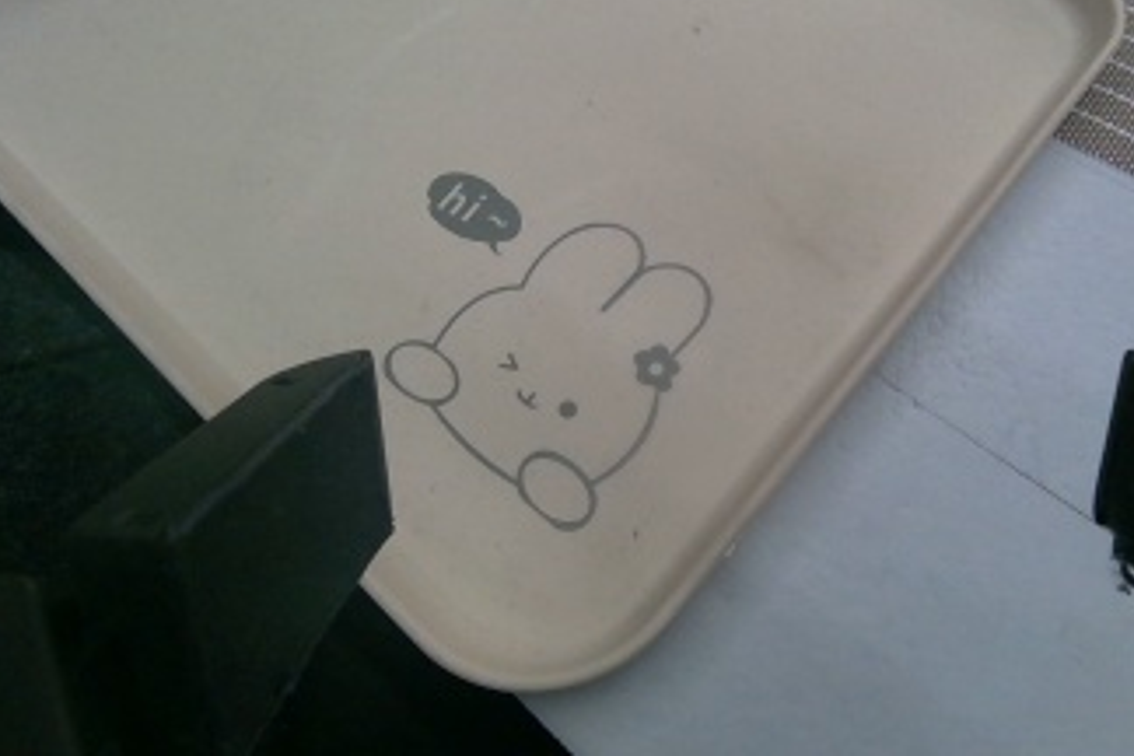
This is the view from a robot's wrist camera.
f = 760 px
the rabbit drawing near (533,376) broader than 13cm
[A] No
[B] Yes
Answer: [A]
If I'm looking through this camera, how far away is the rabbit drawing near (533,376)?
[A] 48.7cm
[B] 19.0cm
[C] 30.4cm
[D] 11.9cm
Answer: [B]
